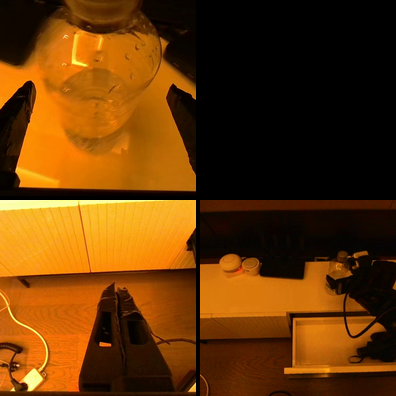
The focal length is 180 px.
Operator: delta depth the surface at (184, 40) vs the surface at (100, 153)?
Robot: I'd say 4.4 centimeters.
Operator: Is it the surface at (76, 147) or the surface at (45, 21) that's farther from the camera?
Robot: The surface at (45, 21), I'd say.
Operator: Depth reading at the surface at (61, 124)?
Robot: It's 21.5 centimeters away.
Operator: Checking: how far is the surface at (191, 72) from my camera right now?
Robot: Somewhere near 23.0 centimeters.
Operator: How far away does the surface at (172, 36) sit from the point where this was shot?
Robot: That's 25.1 centimeters.
